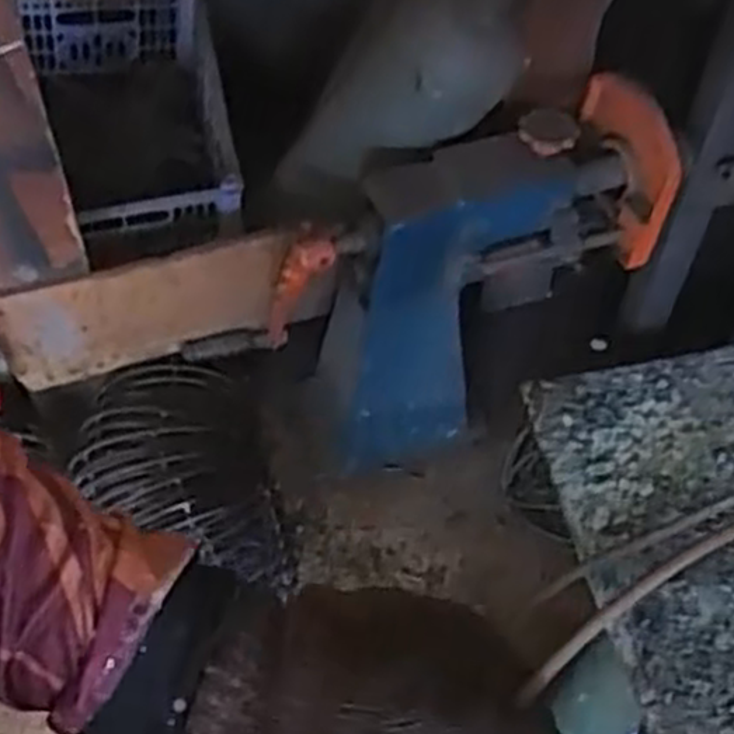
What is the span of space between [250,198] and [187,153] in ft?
0.846

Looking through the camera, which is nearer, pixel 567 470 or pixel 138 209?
pixel 567 470

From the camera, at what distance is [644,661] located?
39.9cm

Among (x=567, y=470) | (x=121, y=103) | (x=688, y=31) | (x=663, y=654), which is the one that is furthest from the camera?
(x=121, y=103)

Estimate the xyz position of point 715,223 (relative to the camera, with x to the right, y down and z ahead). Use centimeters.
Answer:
(43.9, -18.0, 138.8)

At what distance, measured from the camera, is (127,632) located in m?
0.337

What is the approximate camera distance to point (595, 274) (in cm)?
148.4

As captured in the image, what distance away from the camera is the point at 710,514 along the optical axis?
435 mm

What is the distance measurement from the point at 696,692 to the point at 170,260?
104.7 cm

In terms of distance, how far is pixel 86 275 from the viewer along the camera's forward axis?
132.8 cm

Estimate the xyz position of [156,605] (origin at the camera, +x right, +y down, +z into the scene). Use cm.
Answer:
(-6.8, 7.7, 34.6)

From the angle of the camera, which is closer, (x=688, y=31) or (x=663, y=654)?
(x=663, y=654)

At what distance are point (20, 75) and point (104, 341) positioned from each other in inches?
16.00

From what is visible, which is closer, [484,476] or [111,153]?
[484,476]

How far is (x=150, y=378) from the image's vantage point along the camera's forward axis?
1.451 meters

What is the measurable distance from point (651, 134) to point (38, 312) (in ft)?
2.512

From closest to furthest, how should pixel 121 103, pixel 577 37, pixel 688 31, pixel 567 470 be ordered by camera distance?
pixel 567 470 < pixel 577 37 < pixel 688 31 < pixel 121 103

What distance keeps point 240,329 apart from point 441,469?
32.9 centimetres

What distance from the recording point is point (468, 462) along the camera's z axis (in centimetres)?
142.8

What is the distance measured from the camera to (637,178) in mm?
1266

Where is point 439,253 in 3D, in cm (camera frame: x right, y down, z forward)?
(8.2, -12.8, 123.3)

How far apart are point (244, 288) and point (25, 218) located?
28.9cm

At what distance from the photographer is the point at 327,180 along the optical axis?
1381 mm
